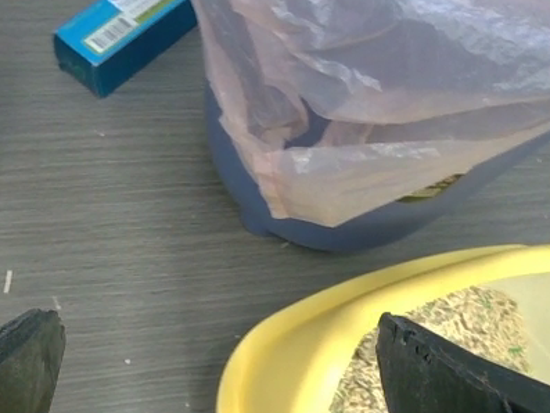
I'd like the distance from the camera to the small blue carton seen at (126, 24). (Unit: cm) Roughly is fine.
Looks like 44 centimeters.

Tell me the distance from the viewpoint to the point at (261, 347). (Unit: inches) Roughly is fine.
12 inches, roughly.

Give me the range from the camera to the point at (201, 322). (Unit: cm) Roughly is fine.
It's about 39 centimeters away.

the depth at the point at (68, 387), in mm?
I'd estimate 352 millimeters.

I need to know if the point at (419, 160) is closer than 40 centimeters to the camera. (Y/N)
Y

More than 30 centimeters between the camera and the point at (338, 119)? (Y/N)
N

